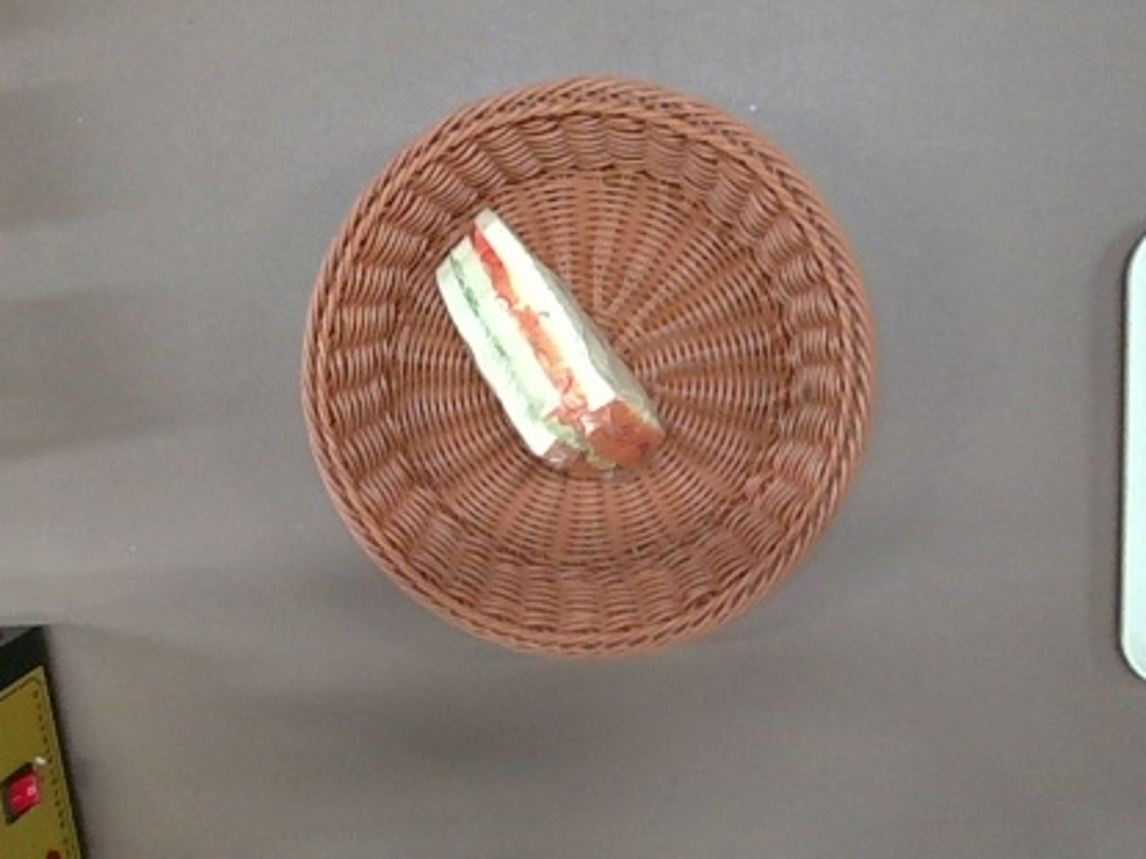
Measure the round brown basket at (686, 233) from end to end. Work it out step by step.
True span ≈ 29.1 cm
Opposite edges: (387, 569), (791, 165)
Span in the image = √((791 - 387)² + (569 - 165)²) = 571 px
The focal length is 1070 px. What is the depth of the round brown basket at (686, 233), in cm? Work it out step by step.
Distance = focal length × true span / span in the image = 1070 × 29.1 / 571 = 54.5 cm
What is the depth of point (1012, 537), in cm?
61.0
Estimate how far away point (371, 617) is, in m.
0.65
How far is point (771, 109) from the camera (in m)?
0.56
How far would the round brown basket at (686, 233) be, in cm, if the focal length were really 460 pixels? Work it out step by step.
Distance = focal length × true span / span in the image = 460 × 29.1 / 571 = 23.4 cm
